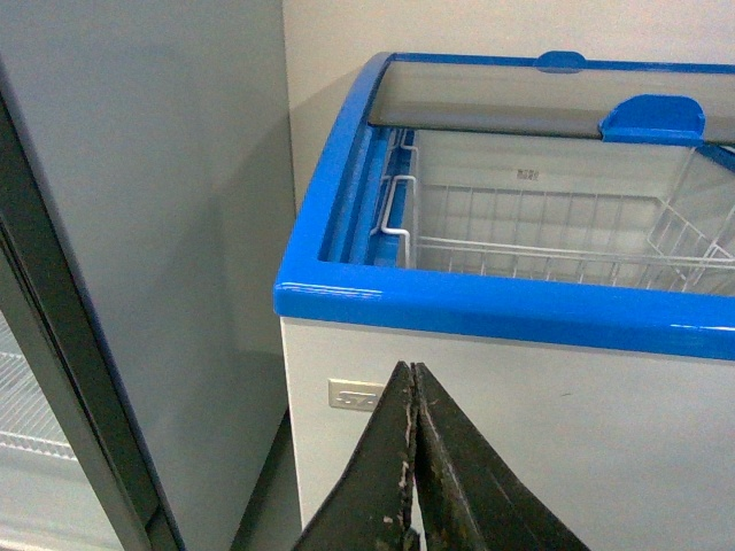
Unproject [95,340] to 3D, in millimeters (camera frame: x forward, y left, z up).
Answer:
(397, 236, -51)

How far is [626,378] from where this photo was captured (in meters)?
0.26

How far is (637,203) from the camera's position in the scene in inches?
28.90

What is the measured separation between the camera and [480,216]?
781mm

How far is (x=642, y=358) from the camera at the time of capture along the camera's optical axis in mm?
249

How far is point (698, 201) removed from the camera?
64.0 cm

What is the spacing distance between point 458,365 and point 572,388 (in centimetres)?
6.8

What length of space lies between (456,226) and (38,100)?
617 millimetres

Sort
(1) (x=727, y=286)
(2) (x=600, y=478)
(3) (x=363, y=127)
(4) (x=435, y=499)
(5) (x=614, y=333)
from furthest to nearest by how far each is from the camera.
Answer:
(1) (x=727, y=286)
(3) (x=363, y=127)
(2) (x=600, y=478)
(5) (x=614, y=333)
(4) (x=435, y=499)

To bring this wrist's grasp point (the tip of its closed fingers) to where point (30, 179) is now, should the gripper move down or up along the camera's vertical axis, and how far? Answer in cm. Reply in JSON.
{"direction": "up", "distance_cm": 9.2}

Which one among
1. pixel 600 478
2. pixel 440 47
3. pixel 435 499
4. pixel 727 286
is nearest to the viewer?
pixel 435 499

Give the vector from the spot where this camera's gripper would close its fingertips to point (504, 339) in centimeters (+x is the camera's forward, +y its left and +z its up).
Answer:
(15.3, -6.8, -1.0)

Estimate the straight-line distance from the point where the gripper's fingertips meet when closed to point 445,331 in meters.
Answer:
0.16

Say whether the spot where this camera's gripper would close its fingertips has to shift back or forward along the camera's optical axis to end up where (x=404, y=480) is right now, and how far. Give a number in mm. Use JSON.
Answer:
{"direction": "back", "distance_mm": 35}

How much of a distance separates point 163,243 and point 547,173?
0.57 metres

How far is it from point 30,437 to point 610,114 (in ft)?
2.35

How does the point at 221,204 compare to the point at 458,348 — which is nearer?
the point at 458,348

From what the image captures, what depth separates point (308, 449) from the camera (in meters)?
0.33

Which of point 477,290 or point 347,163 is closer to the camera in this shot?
point 477,290

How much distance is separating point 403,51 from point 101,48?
1.597 feet

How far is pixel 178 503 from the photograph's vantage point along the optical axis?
548 millimetres

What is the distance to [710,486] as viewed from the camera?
0.984 feet

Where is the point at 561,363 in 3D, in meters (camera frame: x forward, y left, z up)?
(0.258, -0.110, -0.046)

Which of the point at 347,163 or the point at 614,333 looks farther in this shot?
the point at 347,163

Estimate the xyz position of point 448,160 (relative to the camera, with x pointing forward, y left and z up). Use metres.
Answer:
(0.732, -0.130, 0.195)

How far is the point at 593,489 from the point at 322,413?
0.20 meters

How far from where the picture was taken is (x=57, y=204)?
33.8 centimetres
